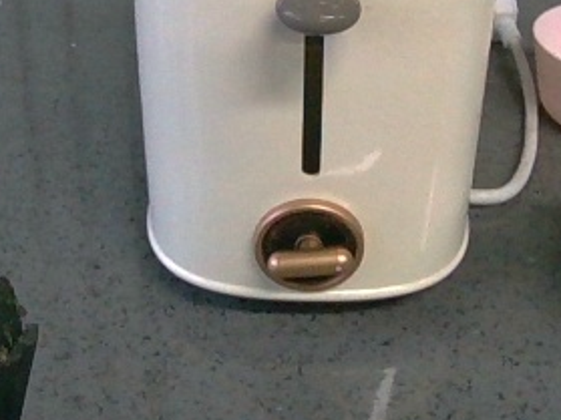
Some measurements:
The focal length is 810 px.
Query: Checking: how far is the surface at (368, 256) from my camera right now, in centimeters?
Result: Roughly 29.5 cm.
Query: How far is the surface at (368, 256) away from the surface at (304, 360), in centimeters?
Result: Looks like 4.6 cm.
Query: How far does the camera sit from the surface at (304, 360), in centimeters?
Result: It's 30.4 cm away.
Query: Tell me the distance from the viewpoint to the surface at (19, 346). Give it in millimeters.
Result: That's 98 mm.
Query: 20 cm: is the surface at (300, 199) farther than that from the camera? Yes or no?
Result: yes
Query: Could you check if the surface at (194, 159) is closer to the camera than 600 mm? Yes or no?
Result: yes
